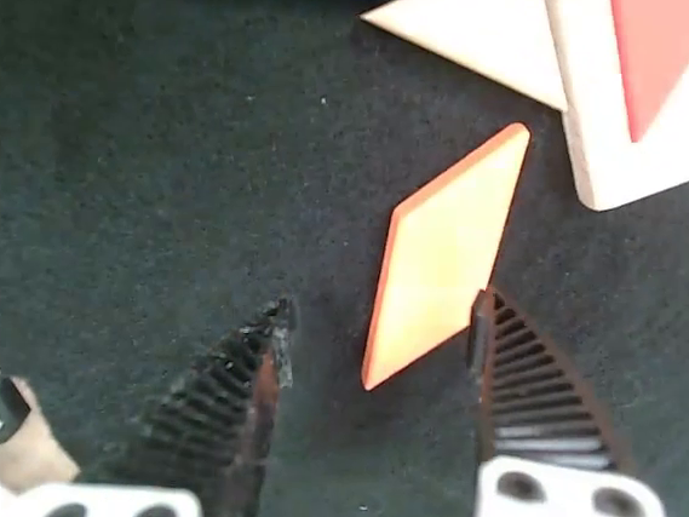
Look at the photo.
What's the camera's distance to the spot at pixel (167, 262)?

About 13.2 centimeters from the camera.

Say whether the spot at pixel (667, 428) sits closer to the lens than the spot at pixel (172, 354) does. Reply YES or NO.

NO

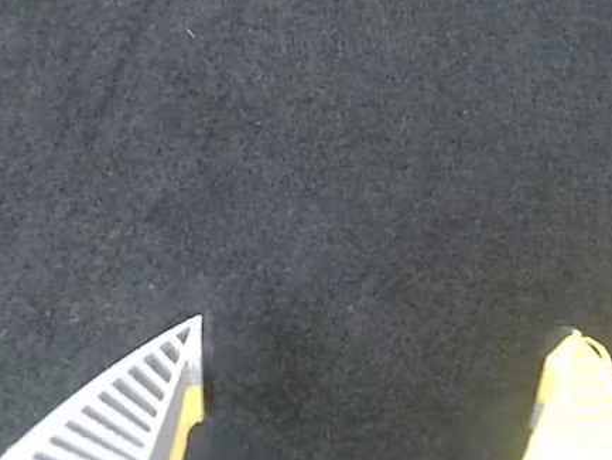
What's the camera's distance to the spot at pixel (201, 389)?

About 11.6 centimeters from the camera.

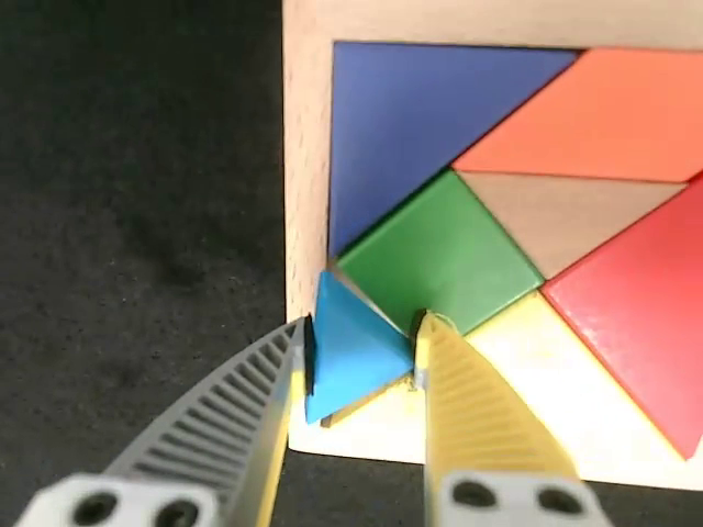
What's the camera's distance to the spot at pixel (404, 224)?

About 11.8 centimeters from the camera.

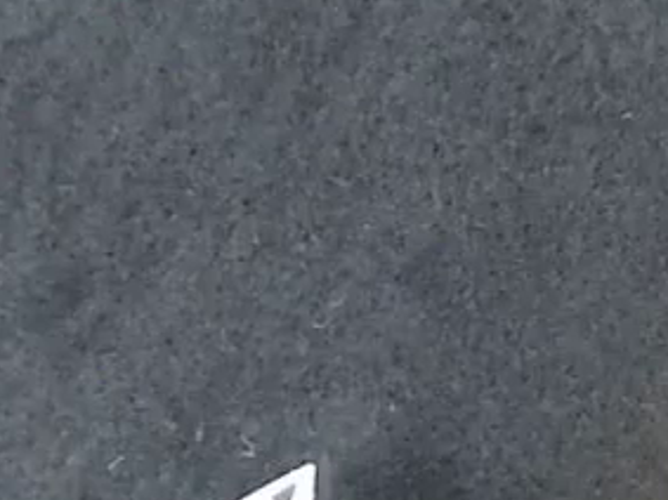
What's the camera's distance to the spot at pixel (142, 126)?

About 14.5 centimeters from the camera.

